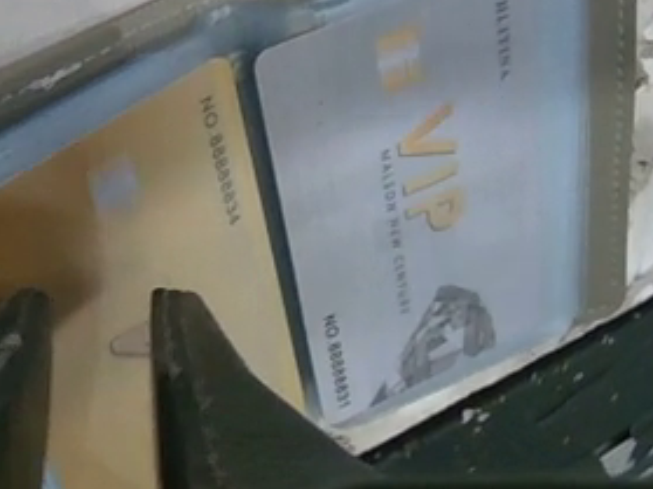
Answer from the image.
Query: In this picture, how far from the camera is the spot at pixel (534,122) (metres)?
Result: roughly 0.211m
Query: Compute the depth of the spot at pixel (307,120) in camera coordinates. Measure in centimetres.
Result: roughly 17.6cm
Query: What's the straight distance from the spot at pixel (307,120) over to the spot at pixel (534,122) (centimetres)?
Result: roughly 5.7cm
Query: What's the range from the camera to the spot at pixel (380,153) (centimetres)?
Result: roughly 18.9cm
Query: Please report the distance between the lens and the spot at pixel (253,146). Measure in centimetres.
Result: roughly 17.1cm
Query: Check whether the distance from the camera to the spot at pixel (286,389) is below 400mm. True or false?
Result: true
